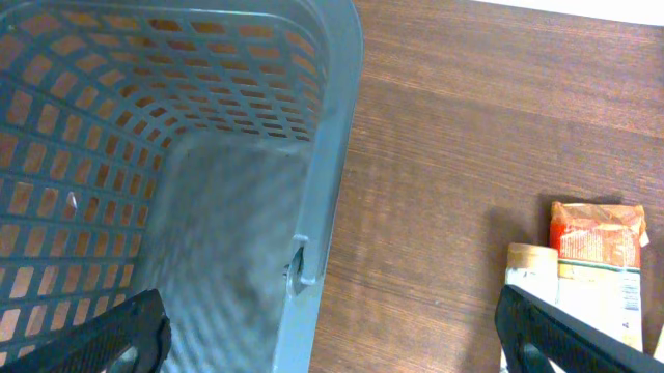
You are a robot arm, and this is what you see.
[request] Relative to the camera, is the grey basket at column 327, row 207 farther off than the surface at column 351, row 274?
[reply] No
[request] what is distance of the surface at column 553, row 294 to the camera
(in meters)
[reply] 0.355 m
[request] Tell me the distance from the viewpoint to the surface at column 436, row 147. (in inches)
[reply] 17.2 in
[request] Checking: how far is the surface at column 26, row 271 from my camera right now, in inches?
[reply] 11.5 in
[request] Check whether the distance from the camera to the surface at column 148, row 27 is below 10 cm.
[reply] No
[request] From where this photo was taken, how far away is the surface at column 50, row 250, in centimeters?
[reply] 30.2 cm
